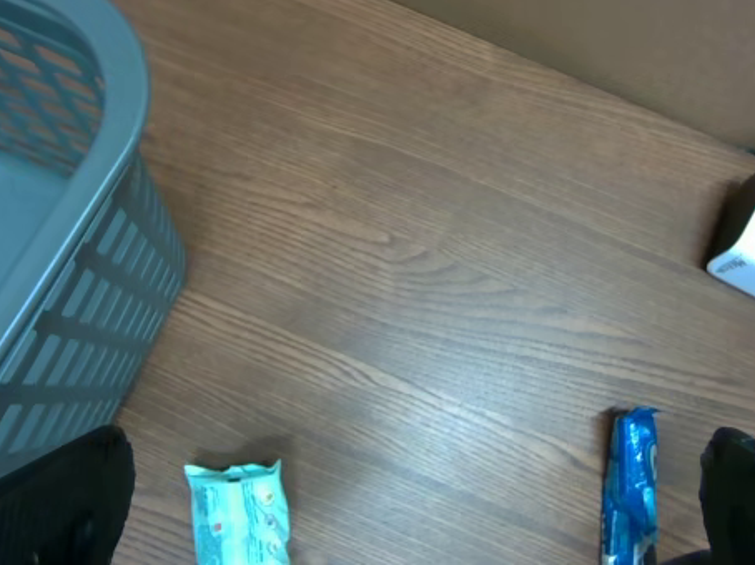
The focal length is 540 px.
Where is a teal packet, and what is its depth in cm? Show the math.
Position in the image: (238, 496)
Endpoints: (193, 516), (288, 513)
Apparent size = sqrt((288 - 193)**2 + (516 - 513)**2) = 95 px
Actual size ~ 7.2 cm
Distance = focal length * actual size / apparent size = 540 * 7.2 / 95 = 40.9 cm
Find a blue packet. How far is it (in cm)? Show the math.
Position in the image: (631, 484)
Endpoints: (604, 486), (656, 486)
Apparent size = 656 - 604 = 52 px
Actual size ~ 4.2 cm
Distance = focal length * actual size / apparent size = 540 * 4.2 / 52 = 43.6 cm
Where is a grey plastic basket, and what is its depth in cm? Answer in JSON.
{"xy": [32, 256], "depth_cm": 21.4}
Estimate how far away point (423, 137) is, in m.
0.555
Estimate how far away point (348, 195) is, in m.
0.526
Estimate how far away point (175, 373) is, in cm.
46.1
